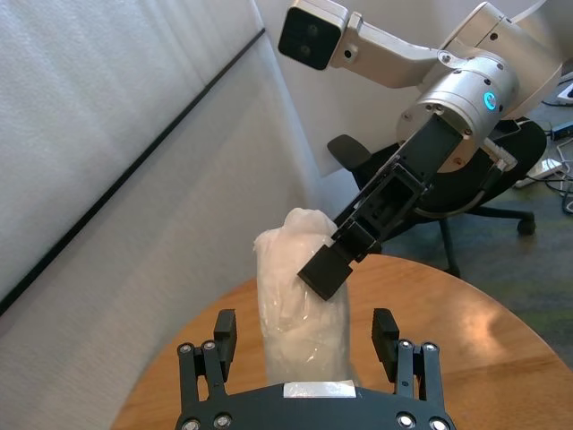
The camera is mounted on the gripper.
> What is the depth value of the spot at pixel (489, 268)?
approximately 123.3 centimeters
> What is the depth value of the spot at pixel (43, 158)?
approximately 46.9 centimeters
> What is the depth value of the spot at pixel (38, 357)?
approximately 45.0 centimeters
> What is the depth value of the spot at pixel (355, 91)?
approximately 112.0 centimeters
> What is the depth value of the spot at pixel (35, 224)?
approximately 45.0 centimeters
> What is the depth value of the spot at pixel (273, 327)?
approximately 15.9 centimeters
